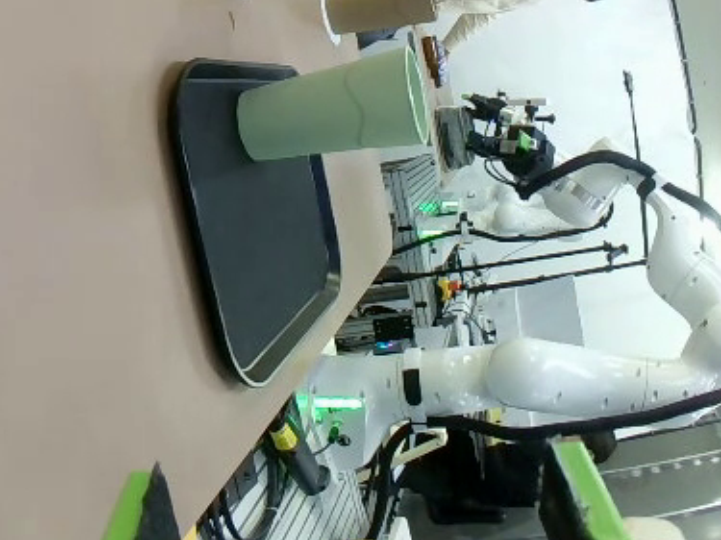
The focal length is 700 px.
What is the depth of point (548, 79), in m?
3.464
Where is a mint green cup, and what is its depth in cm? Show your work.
Position in the image: (370, 100)
Edges: (328, 69), (336, 151)
Span in pixels = √((336 - 328)² + (151 - 69)²) = 82 px
True span ≈ 6.9 cm
Distance = focal length × true span / span in pixels = 700 × 6.9 / 82 = 58.9 cm
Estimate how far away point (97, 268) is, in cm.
37.3
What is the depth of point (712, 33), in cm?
389.3
